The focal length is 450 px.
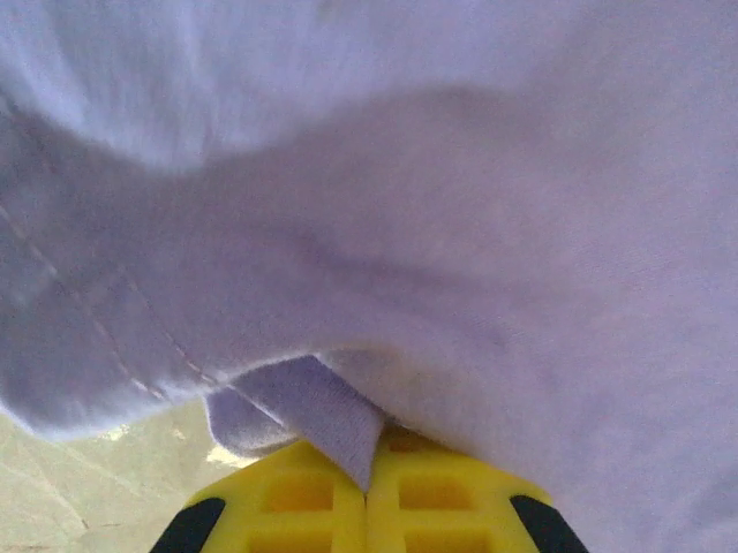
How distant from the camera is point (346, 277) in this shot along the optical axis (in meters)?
0.09

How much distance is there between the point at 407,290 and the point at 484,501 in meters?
0.04

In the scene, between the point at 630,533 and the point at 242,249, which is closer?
the point at 242,249

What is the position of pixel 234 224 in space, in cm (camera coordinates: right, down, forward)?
(-2.5, -1.1, 9.0)

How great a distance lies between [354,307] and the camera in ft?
0.29

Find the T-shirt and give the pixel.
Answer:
(462, 172)

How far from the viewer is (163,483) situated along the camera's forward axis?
0.11 meters

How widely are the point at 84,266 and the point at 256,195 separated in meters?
0.04

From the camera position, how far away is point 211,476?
0.11 m

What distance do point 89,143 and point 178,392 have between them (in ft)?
0.17

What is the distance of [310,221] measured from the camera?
9.1cm

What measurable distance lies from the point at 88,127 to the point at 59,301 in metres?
0.04

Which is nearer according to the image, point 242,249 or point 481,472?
point 481,472

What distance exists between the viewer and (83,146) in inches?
3.41

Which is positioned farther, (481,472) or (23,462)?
(23,462)

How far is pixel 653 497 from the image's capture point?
0.12 m

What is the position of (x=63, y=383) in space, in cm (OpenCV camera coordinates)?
(-6.3, 2.2, 9.4)

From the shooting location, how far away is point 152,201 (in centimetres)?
8.9
